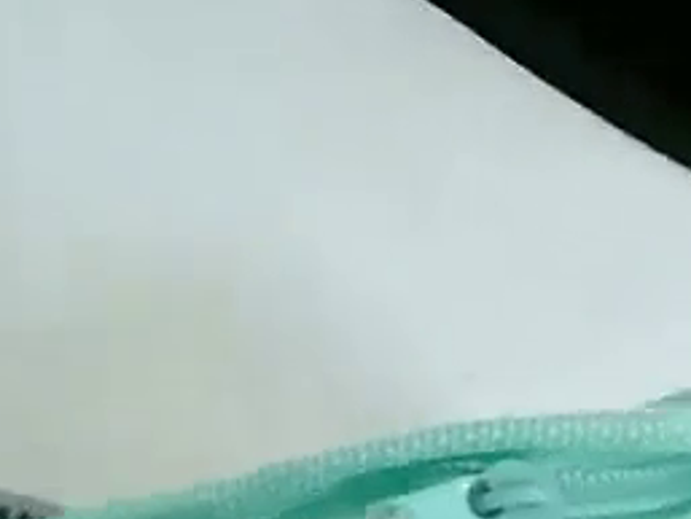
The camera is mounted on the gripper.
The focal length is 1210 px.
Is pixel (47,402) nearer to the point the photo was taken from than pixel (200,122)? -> yes
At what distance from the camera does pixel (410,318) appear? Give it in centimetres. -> 42.6 centimeters
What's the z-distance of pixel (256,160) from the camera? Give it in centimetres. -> 44.9 centimeters
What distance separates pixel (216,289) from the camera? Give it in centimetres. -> 41.7 centimeters
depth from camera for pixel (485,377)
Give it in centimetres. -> 41.9 centimeters
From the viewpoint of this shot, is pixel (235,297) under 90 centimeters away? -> yes
